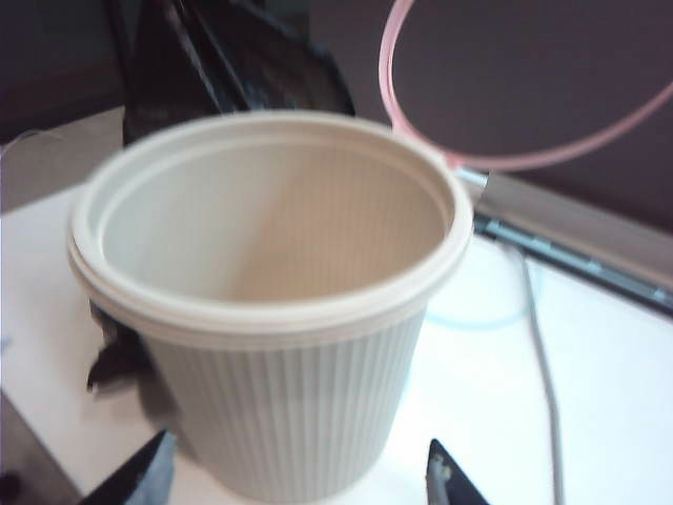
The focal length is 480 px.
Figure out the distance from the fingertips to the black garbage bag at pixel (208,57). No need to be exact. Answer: 41 cm
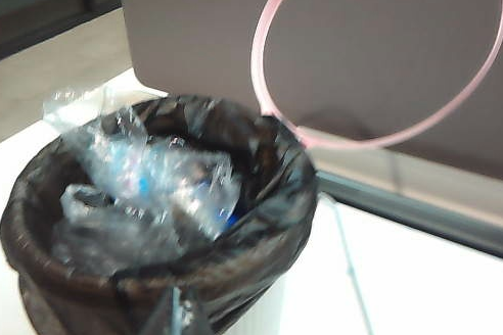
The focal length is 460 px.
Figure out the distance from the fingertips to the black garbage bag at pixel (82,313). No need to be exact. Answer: 25 cm
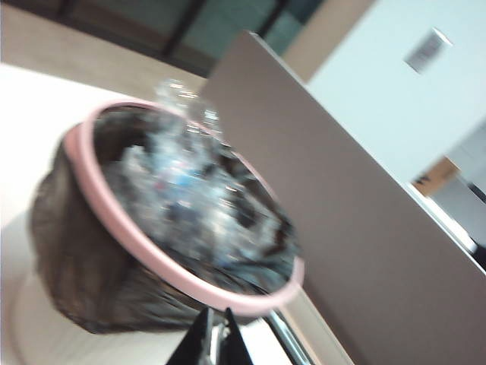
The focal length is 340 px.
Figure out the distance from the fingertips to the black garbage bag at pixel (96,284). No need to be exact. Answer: 19 cm
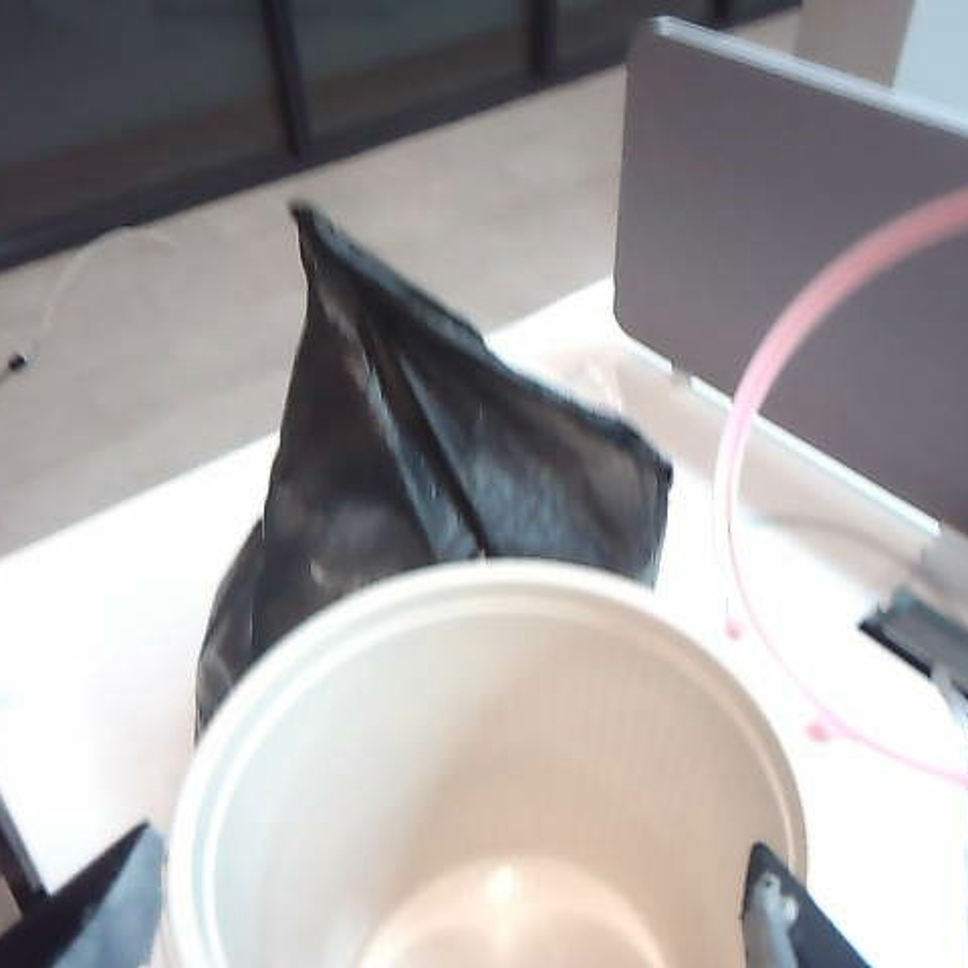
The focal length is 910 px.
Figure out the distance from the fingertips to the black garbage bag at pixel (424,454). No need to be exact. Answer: 38 cm
